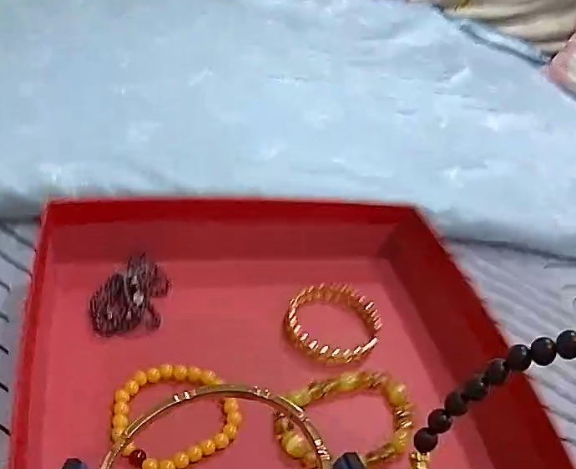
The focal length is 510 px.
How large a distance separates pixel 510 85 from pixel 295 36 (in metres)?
0.393

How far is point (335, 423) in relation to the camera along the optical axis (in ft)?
0.820

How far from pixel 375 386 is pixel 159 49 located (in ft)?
1.444

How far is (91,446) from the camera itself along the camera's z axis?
20.9 centimetres

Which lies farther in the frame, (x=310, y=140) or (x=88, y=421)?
(x=310, y=140)

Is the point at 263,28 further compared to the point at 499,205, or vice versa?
the point at 263,28

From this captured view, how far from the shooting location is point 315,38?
712 millimetres

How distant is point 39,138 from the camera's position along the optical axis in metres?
0.348

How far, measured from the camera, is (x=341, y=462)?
112 mm

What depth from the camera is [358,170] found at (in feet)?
1.327

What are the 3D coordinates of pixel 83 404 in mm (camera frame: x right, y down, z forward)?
(-99, 81, 226)

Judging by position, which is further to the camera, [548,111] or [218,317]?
[548,111]

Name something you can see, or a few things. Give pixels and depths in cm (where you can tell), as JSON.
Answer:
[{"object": "red tray", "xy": [532, 424], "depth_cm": 22.7}, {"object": "orange bead bracelet", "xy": [174, 418]}, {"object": "pale blue quilt", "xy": [209, 106], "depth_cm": 43.9}, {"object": "gold chain-link cuff", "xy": [333, 330]}, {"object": "yellow stone bracelet", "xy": [373, 405]}]

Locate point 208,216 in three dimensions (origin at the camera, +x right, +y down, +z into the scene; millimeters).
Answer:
(-48, -12, 310)

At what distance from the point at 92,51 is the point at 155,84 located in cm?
12.0

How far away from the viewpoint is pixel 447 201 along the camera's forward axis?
1.301 feet

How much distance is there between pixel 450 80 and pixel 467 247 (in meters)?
0.385

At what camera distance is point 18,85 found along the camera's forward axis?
16.52 inches
